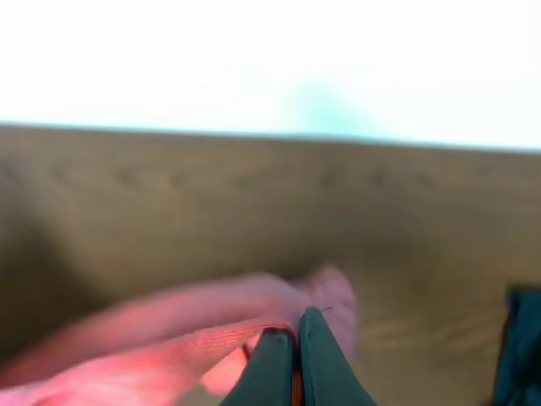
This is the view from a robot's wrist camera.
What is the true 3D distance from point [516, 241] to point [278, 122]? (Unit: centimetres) Straight line: 42.3 centimetres.
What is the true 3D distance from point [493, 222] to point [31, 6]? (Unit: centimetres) Straight line: 72.9 centimetres.
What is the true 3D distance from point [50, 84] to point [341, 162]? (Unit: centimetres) Straight line: 49.0 centimetres.
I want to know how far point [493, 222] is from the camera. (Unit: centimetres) The depth is 57.9 centimetres.
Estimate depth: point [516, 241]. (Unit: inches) Point [516, 241] sits about 22.0 inches away.
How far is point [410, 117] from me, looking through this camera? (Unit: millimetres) Somewhere near 617 millimetres.
